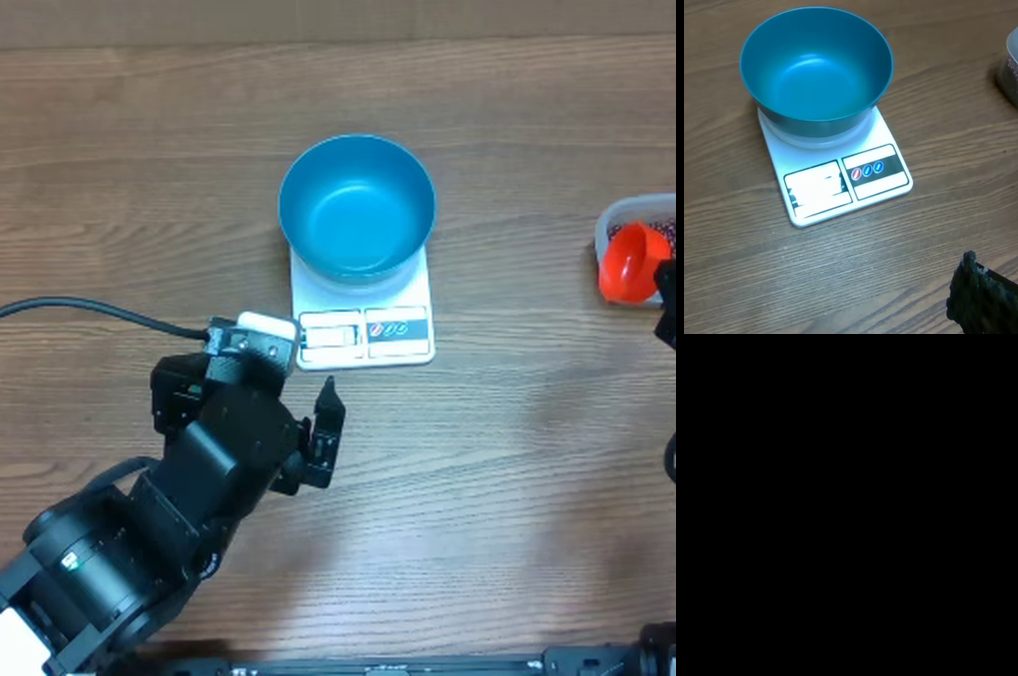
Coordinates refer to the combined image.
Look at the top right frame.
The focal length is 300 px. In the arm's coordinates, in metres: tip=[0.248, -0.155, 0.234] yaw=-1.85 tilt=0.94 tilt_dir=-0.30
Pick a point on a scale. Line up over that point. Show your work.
Scale: at (836, 181)
Going straight down, the gripper lands at: (806, 310)
Offset right in the picture ≈ 0.032 m
Offset up in the picture ≈ 0.137 m
Picture right, in the arm's axes = (cos(yaw), sin(yaw)) = (cos(-1.85), sin(-1.85)) = (-0.276, -0.961)
Picture up, in the arm's axes = (-sin(yaw), cos(yaw)) = (0.961, -0.276)
Move = offset right × picture right + offset up × picture up = 0.032 × (-0.276, -0.961) + 0.137 × (0.961, -0.276) = (0.123, -0.069) m
New position = tip + move = (0.248, -0.155) + (0.123, -0.069) = (0.371, -0.224) m
Length of the move = √(0.123² + (-0.069)²) = 0.141 m
Already lined up (within 0.02 m)? 0.141 ≥ 0.02, so no
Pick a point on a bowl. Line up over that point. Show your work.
Bowl: at (815, 68)
Going straight down, the gripper lands at: (806, 310)
Offset right in the picture ≈ 0.006 m
Offset up in the picture ≈ 0.287 m
Picture right, in the arm's axes = (cos(yaw), sin(yaw)) = (cos(-1.85), sin(-1.85)) = (-0.276, -0.961)
Picture up, in the arm's axes = (-sin(yaw), cos(yaw)) = (0.961, -0.276)
Move = offset right × picture right + offset up × picture up = 0.006 × (-0.276, -0.961) + 0.287 × (0.961, -0.276) = (0.274, -0.085) m
New position = tip + move = (0.248, -0.155) + (0.274, -0.085) = (0.522, -0.240) m
Length of the move = √(0.274² + (-0.085)²) = 0.287 m
Already lined up (within 0.02 m)? 0.287 ≥ 0.02, so no
